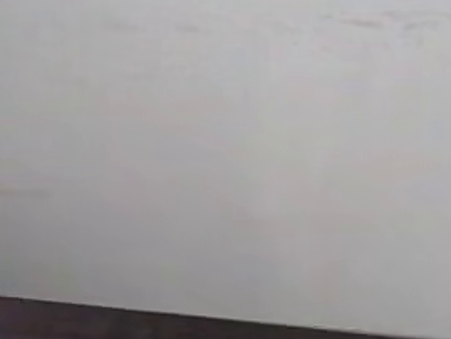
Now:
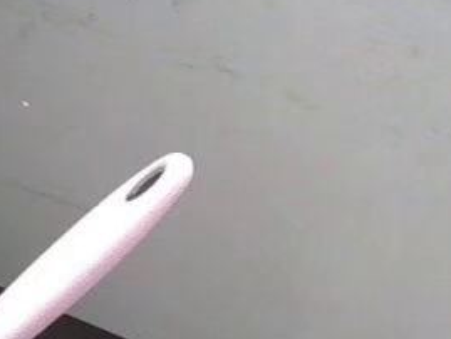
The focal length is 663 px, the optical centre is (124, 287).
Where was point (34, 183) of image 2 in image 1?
out of view
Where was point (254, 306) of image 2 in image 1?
[213, 233]
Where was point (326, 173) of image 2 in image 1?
[238, 90]
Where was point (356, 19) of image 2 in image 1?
out of view
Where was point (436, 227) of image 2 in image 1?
[356, 109]
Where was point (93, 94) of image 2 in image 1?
[1, 82]
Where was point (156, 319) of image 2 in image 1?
[129, 273]
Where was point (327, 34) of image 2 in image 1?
out of view
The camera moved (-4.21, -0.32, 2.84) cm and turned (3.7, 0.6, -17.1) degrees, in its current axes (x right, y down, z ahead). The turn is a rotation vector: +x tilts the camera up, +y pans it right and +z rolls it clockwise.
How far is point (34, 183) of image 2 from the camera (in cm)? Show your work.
In image 1: out of view, so can't triangulate
Depth ≈ 73.9 cm
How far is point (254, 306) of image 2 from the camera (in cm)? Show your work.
In image 1: (213, 233)
Lens distortion: small
Without the rotation = (213, 233) rotated by (-3.7, -0.6, 17.1) degrees = (211, 303)
Parallax in x = 211 - 254 = -43 px
Pixels from centre = 211 - 124 = 87 px
Depth = (focal length * move right - pixels from centre * move ahead) / parallax = (663 * (-4.21) - 87 * 2.84) / (-43) = (-2791.23 - 247.08) / (-43) = -3038.31 / (-43) = 70.7 cm
